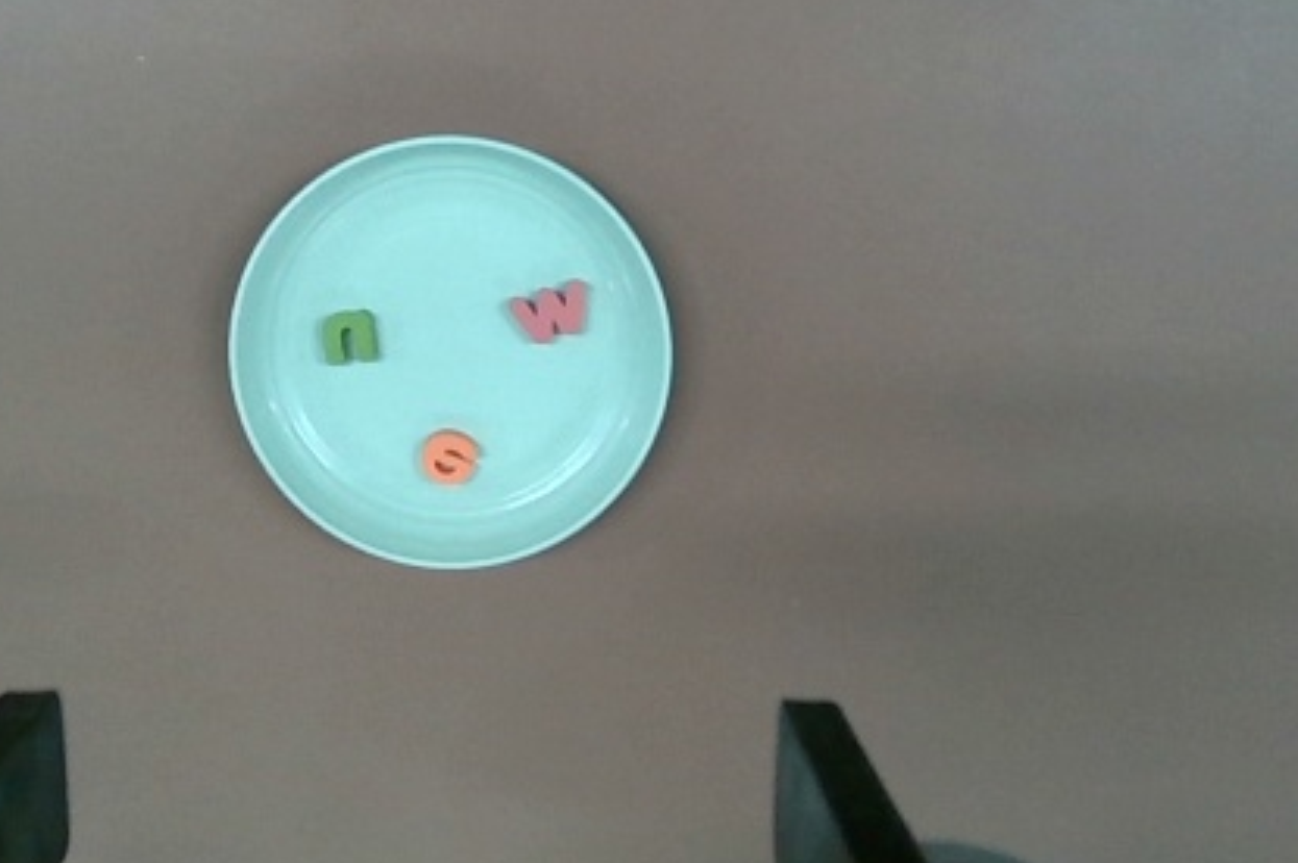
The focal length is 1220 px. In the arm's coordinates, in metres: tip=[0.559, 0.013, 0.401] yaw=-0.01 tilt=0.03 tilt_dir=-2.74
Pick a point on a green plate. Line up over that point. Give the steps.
Green plate: pixel (445, 204)
Going straight down, the gripper lands at: (503, 305)
Offset right in the image ≈ -0.025 m
Offset up in the image ≈ 0.047 m
Image right, in the arm's axes = (cos(yaw), sin(yaw)) = (cos(-0.01), sin(-0.01)) = (1.000, -0.010)
Image up, in the arm's axes = (-sin(yaw), cos(yaw)) = (0.010, 1.000)
Move = offset right * image right + offset up * image up = -0.025 * (1.000, -0.010) + 0.047 * (0.010, 1.000) = (-0.025, 0.047) m
New position = tip + move = (0.559, 0.013) + (-0.025, 0.047) = (0.534, 0.060) m
Distance to move = sqrt((-0.025)^2 + 0.047^2) = 0.053 m
Already lined up (within 0.02 m)? 0.053 >= 0.02, so no
